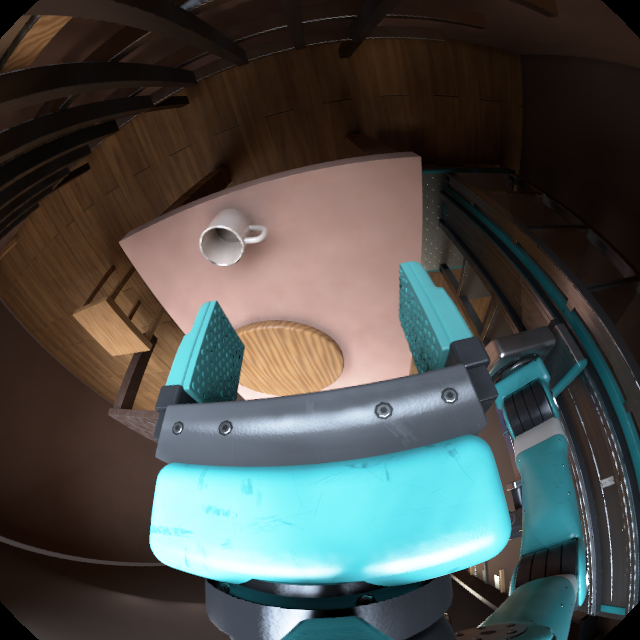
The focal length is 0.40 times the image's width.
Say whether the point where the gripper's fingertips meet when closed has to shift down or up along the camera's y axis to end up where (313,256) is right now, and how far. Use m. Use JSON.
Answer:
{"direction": "up", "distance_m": 0.124}

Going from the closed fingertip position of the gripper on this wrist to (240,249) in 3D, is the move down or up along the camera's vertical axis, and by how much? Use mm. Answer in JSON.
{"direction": "up", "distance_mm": 122}

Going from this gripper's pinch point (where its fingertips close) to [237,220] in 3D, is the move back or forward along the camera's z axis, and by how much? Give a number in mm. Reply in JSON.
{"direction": "forward", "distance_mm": 268}

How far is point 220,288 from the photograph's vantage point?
0.56 m

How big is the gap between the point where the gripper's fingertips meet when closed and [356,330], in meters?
0.56

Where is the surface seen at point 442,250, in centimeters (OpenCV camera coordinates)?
(61.2, -34.7, 115.2)

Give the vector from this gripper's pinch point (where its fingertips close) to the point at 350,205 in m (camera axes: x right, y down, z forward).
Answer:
(0.059, -0.201, 0.299)

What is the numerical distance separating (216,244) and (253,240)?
0.311 ft

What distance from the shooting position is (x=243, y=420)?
0.214 ft

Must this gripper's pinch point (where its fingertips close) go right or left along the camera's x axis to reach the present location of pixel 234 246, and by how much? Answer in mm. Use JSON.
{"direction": "left", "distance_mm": 160}

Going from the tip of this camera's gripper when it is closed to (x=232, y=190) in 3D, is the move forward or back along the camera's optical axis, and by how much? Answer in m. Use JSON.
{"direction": "forward", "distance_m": 0.279}

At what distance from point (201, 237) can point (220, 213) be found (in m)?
0.07

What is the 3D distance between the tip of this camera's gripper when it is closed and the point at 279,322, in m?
0.51

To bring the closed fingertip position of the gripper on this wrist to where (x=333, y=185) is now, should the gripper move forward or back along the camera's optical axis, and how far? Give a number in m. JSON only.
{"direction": "forward", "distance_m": 0.271}

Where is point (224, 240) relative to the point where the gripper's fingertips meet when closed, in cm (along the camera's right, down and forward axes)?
(-18.4, -15.1, 33.3)

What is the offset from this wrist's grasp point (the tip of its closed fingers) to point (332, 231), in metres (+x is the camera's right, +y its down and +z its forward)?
(0.028, -0.163, 0.339)

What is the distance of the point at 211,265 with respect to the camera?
0.51 m

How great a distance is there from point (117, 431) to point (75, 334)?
2.18 metres

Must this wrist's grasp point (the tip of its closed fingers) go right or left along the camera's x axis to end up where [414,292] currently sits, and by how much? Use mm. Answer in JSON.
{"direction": "right", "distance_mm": 42}

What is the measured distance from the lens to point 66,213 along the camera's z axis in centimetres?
93.2
